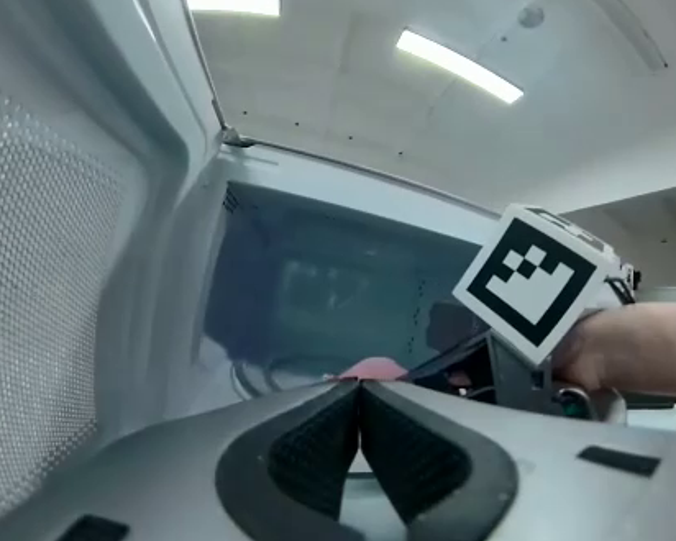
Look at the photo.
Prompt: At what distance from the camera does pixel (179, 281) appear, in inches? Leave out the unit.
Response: 5.6

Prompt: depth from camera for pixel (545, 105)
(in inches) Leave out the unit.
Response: 86.4

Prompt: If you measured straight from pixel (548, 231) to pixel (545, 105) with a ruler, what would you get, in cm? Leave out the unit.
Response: 393.6

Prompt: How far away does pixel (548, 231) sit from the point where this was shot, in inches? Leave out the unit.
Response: 4.0

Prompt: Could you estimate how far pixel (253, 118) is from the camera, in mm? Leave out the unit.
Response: 4491

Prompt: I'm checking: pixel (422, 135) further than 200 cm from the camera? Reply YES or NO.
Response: YES

